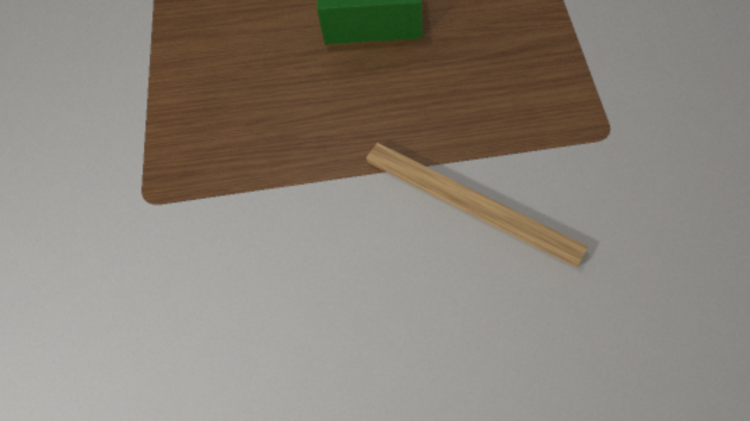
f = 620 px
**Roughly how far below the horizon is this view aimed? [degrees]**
62 deg

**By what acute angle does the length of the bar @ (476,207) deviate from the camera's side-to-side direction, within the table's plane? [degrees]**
33 deg

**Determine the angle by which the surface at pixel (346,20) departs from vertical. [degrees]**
0 deg

